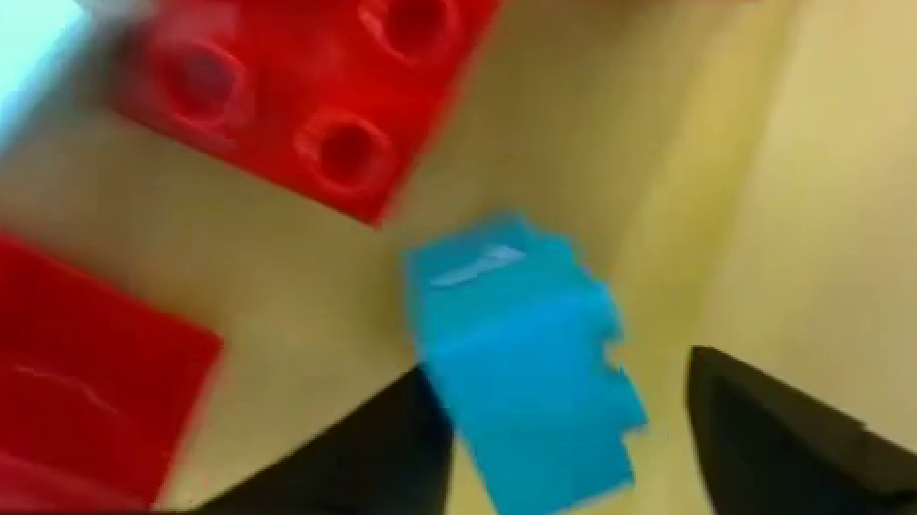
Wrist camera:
The small blue block at (525, 377) has a depth from the camera of 3 in.
